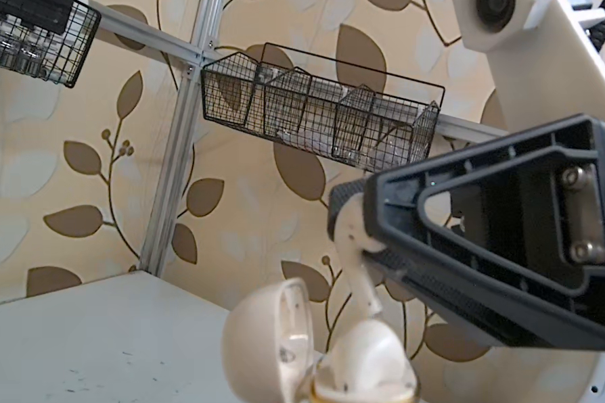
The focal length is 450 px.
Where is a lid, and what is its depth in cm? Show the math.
Pixel: (270, 356)
Endpoints: (222, 351), (312, 342)
Span in the image = sqrt((312 - 222)**2 + (351 - 342)**2) = 90 px
True span ~ 1.8 cm
Distance from the camera = focal length * true span / span in the image = 450 * 1.8 / 90 = 9.0 cm
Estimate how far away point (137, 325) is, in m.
0.685
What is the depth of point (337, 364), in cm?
8.6
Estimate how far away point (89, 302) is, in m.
0.710
